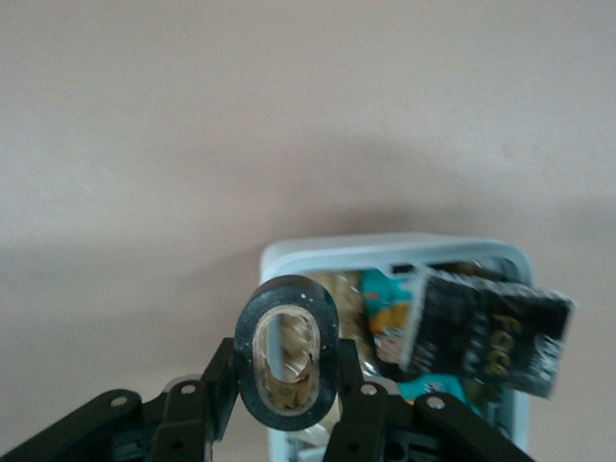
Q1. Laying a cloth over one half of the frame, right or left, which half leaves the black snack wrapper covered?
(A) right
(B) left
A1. A

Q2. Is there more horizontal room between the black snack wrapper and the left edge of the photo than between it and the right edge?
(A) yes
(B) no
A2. A

